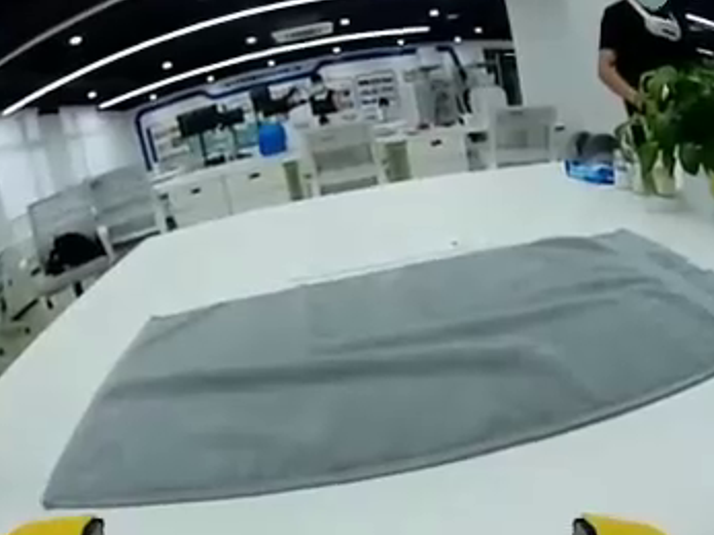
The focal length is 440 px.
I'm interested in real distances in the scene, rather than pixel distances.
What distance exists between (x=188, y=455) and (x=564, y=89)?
12.096ft

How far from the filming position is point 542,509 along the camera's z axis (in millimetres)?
197

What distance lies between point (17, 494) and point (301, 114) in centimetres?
344.3

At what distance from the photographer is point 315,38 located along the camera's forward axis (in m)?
5.658

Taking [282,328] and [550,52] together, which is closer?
[282,328]

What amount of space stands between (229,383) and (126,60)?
645.6 centimetres

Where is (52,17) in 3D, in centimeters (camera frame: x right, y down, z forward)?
(-287.9, -255.1, 293.3)

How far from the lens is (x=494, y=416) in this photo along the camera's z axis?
277 millimetres

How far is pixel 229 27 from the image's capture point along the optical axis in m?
5.169

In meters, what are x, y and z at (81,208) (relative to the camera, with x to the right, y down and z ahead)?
(-1.765, -0.435, 2.409)

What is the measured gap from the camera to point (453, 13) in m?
5.685

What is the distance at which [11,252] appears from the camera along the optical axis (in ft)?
8.642

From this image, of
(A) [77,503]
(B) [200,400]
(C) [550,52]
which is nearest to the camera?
(A) [77,503]

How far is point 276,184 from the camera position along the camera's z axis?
8.885 ft

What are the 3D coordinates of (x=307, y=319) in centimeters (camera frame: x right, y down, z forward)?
(-5.4, 5.6, 47.1)

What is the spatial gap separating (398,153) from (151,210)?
164.7cm

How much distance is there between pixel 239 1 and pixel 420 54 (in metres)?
2.817

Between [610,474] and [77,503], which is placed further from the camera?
[77,503]

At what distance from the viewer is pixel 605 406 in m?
0.261

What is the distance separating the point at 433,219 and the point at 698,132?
20.58 inches

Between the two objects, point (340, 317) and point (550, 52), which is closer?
point (340, 317)

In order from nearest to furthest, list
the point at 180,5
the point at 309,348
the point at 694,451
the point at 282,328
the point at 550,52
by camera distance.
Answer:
the point at 694,451 < the point at 309,348 < the point at 282,328 < the point at 550,52 < the point at 180,5

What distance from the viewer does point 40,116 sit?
4807 millimetres
